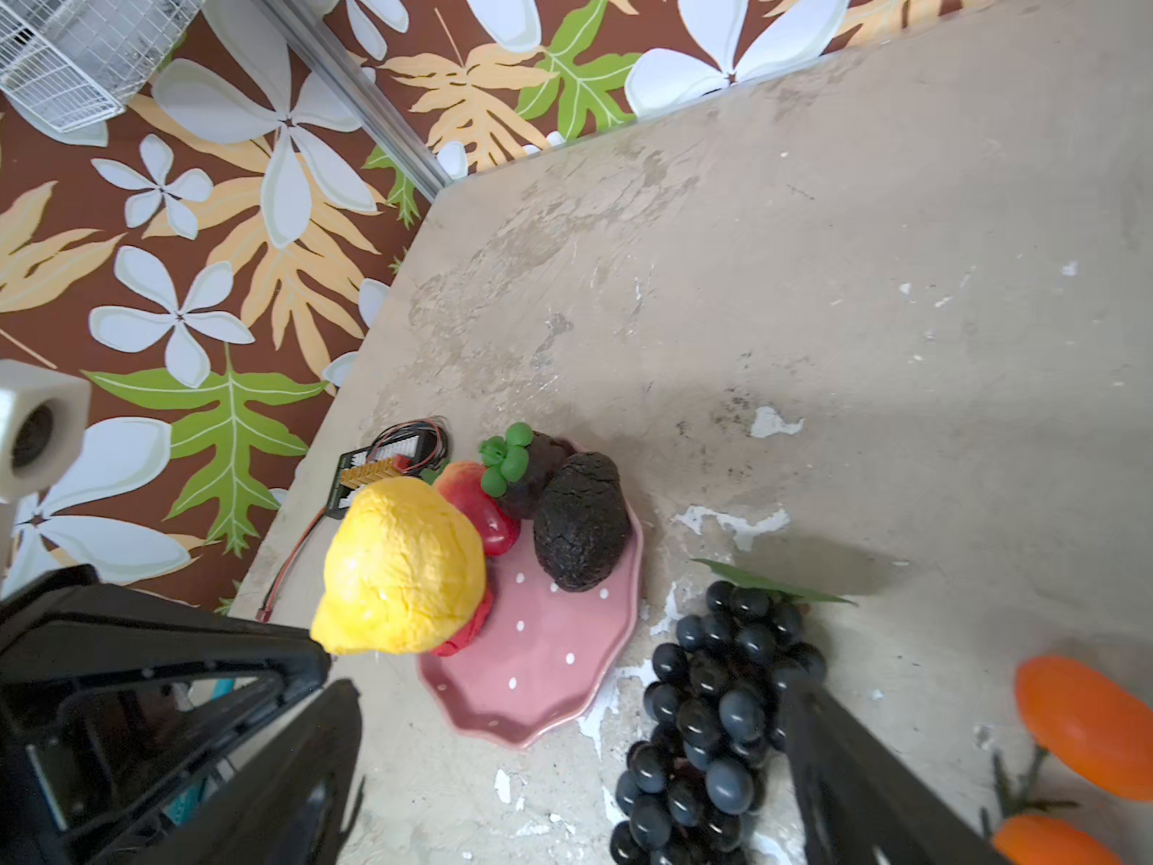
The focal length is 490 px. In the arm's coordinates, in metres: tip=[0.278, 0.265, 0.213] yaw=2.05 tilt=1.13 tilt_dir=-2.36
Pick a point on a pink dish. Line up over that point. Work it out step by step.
Pink dish: at (521, 680)
Spot straight below the gripper: (755, 743)
Error right in the picture: about -0.155 m
Error up in the picture: about 0.036 m
Picture right, in the arm's axes = (cos(yaw), sin(yaw)) = (cos(2.05), sin(2.05)) = (-0.461, 0.887)
Picture up, in the arm's axes = (-sin(yaw), cos(yaw)) = (-0.887, -0.461)
Move = error right * picture right + error up * picture up = -0.155 * (-0.461, 0.887) + 0.036 * (-0.887, -0.461) = (0.040, -0.154) m
Goal = tip + move = (0.278, 0.265) + (0.040, -0.154) = (0.318, 0.111) m
Length of the move = sqrt(0.040^2 + (-0.154)^2) = 0.159 m
Lined up before the move (within 0.02 m)? 0.159 >= 0.02, so no
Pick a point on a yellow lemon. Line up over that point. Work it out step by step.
Yellow lemon: at (406, 560)
Spot straight below the gripper: (755, 743)
Error right in the picture: about -0.060 m
Error up in the picture: about 0.040 m
Picture right, in the arm's axes = (cos(yaw), sin(yaw)) = (cos(2.05), sin(2.05)) = (-0.461, 0.887)
Picture up, in the arm's axes = (-sin(yaw), cos(yaw)) = (-0.887, -0.461)
Move = error right * picture right + error up * picture up = -0.060 * (-0.461, 0.887) + 0.040 * (-0.887, -0.461) = (-0.008, -0.072) m
Goal = tip + move = (0.278, 0.265) + (-0.008, -0.072) = (0.270, 0.193) m
Length of the move = sqrt((-0.008)^2 + (-0.072)^2) = 0.072 m
Lined up before the move (within 0.02 m)? 0.072 >= 0.02, so no
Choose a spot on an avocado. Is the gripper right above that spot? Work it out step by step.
Avocado: at (584, 517)
Spot straight below the gripper: (755, 743)
Error right in the picture: about -0.073 m
Error up in the picture: about 0.104 m
Picture right, in the arm's axes = (cos(yaw), sin(yaw)) = (cos(2.05), sin(2.05)) = (-0.461, 0.887)
Picture up, in the arm's axes = (-sin(yaw), cos(yaw)) = (-0.887, -0.461)
Move = error right * picture right + error up * picture up = -0.073 * (-0.461, 0.887) + 0.104 * (-0.887, -0.461) = (-0.059, -0.113) m
Goal = tip + move = (0.278, 0.265) + (-0.059, -0.113) = (0.219, 0.152) m
Length of the move = sqrt((-0.059)^2 + (-0.113)^2) = 0.127 m
Lined up (within 0.02 m)? 0.127 >= 0.02, so no
